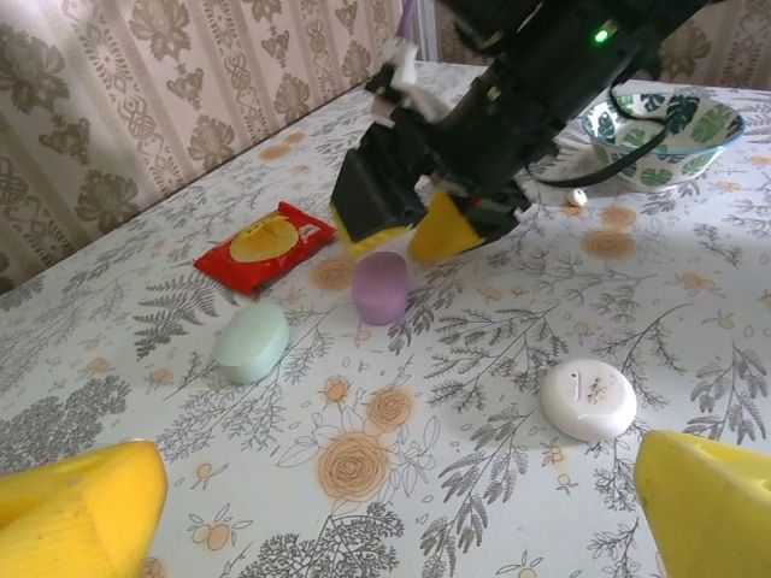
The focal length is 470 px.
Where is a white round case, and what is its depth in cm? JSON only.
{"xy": [587, 399], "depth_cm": 25.1}
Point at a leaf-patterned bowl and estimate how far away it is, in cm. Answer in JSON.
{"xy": [698, 136], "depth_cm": 41.7}
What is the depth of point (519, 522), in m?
0.230
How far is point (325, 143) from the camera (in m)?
0.584
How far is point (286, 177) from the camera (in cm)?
53.2
